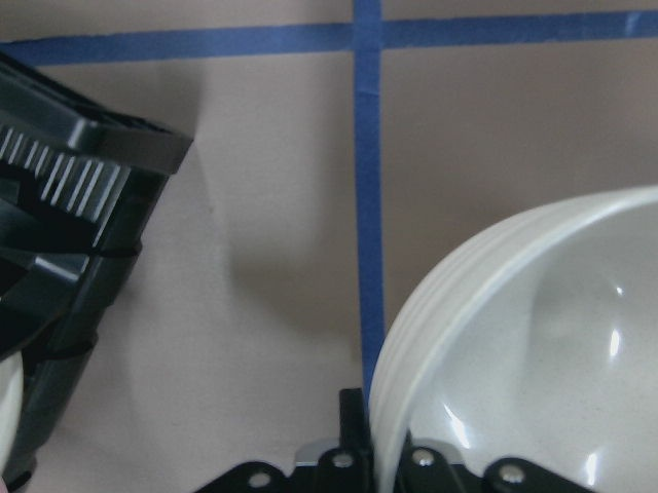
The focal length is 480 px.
Estimate the distance from the camera to the spot at (443,371). [centimeters] Format: JSON
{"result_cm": 18.9}
Estimate the distance from the camera to the spot at (616,232). [centimeters] Format: JSON
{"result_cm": 16.5}
Estimate the distance from the camera to the spot at (564,312). [centimeters] Format: JSON
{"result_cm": 19.0}
Estimate the distance from the camera to the spot at (211,358). [centimeters] Format: JSON
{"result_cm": 19.6}
Estimate the distance from the camera to the spot at (605,325). [centimeters] Format: JSON
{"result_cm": 18.7}
Estimate the distance from the camera to the spot at (601,131). [centimeters] Format: JSON
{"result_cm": 18.5}
How far would I have to move to get from the spot at (443,371) to the spot at (616,232) in a straight line in centimeters? Format: JSON
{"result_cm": 8.0}
